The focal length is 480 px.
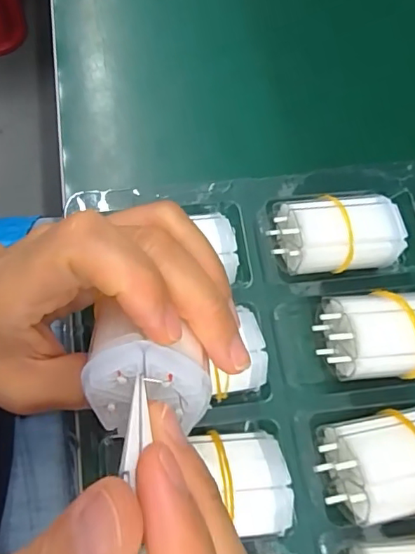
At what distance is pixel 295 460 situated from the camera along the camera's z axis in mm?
282

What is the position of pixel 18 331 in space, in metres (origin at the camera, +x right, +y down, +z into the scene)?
(-0.064, 0.016, 0.161)

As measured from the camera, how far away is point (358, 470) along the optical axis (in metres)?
0.253

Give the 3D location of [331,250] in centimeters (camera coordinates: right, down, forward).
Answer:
(5.9, -1.9, 26.2)

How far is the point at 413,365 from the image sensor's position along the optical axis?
0.268m

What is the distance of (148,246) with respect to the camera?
0.493ft

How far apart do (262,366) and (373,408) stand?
0.060 m

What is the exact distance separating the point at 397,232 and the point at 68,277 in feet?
0.616

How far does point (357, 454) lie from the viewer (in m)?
0.254

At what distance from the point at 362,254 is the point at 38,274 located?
0.593 feet

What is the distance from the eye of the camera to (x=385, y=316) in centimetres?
26.2

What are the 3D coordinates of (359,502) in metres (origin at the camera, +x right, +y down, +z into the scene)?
(0.060, 0.089, 0.255)

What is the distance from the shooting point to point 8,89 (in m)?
0.912

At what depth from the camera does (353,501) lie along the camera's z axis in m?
0.255

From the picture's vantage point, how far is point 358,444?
25.6 centimetres
